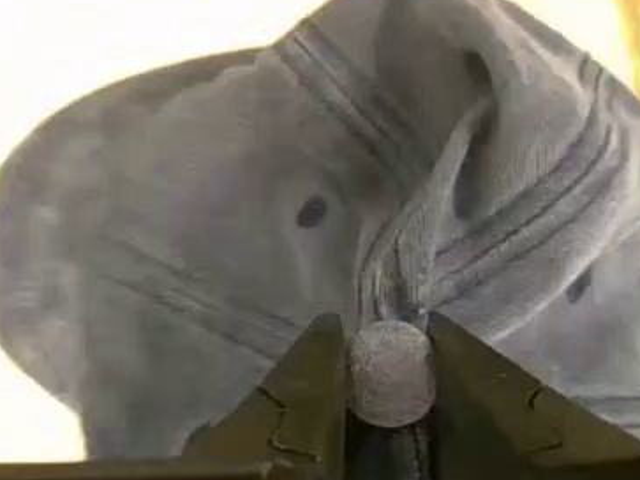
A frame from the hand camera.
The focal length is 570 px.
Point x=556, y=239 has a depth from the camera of four inches.
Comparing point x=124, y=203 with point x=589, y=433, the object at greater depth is point x=124, y=203.
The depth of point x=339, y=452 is three inches.
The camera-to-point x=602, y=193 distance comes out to five inches.
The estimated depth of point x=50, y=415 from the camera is ten inches.
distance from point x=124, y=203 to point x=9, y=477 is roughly six inches
